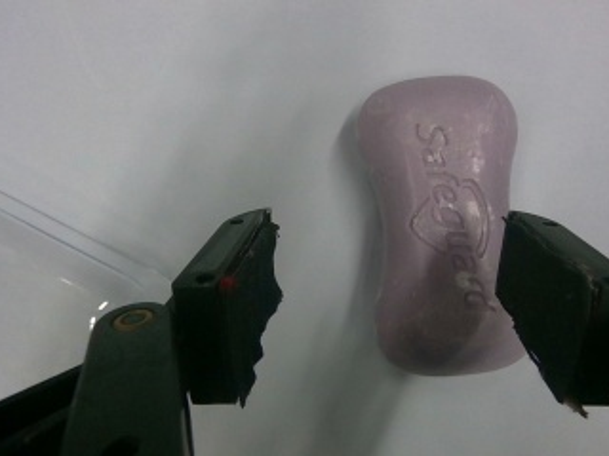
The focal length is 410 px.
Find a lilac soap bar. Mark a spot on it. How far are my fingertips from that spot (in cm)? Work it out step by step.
Where the fingertips would meet: pixel (385, 255), depth ≈ 11.4 cm
Lilac soap bar: pixel (434, 126), depth ≈ 12.0 cm
Forward = object depth - fingertip depth = 12.0 - 11.4 = 0.6 cm
Right of the fingertips ≈ 1.5 cm
Down from the fingertips ≈ -3.7 cm
Straight-line distance = sqrt(forward^2 + right^2 + down^2) = sqrt(0.6^2 + 1.5^2 + (-3.7)^2) = 4.0 cm
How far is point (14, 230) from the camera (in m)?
0.154
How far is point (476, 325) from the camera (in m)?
0.117
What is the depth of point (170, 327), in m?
0.067
